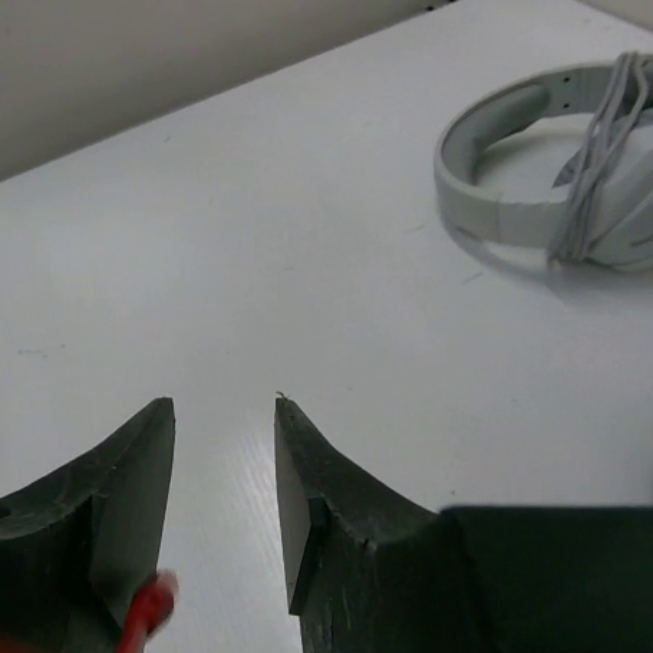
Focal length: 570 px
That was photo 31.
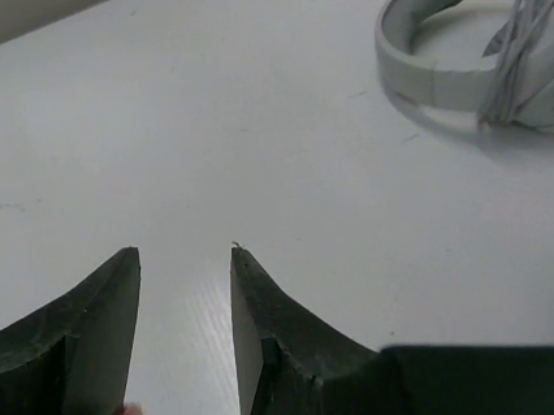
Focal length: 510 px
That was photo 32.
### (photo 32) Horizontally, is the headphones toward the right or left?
right

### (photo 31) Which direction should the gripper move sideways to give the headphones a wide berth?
left

